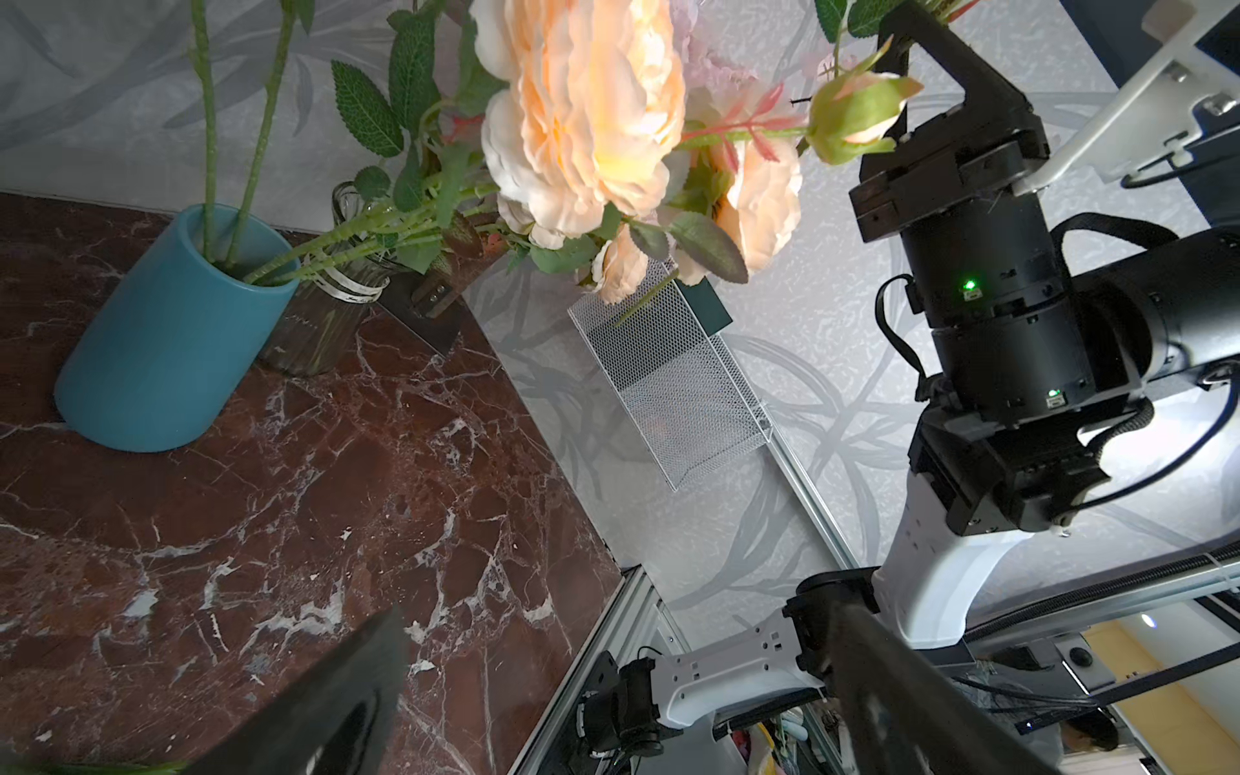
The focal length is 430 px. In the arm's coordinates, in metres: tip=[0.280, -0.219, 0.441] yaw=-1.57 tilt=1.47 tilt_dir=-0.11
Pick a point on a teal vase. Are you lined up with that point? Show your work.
Teal vase: pixel (169, 350)
Where the gripper would land if it went straight down: below the picture
Error right in the picture ≈ -0.161 m
Error up in the picture ≈ 0.217 m
Picture right, in the arm's axes = (cos(yaw), sin(yaw)) = (cos(-1.57), sin(-1.57)) = (0.001, -1.000)
Picture up, in the arm's axes = (-sin(yaw), cos(yaw)) = (1.000, 0.001)
Move = error right × picture right + error up × picture up = -0.161 × (0.001, -1.000) + 0.217 × (1.000, 0.001) = (0.217, 0.161) m
Goal = tip + move = (0.280, -0.219) + (0.217, 0.161) = (0.497, -0.058) m
Distance to move = √(0.217² + 0.161²) = 0.270 m
Lined up (within 0.02 m)? 0.270 ≥ 0.02, so no
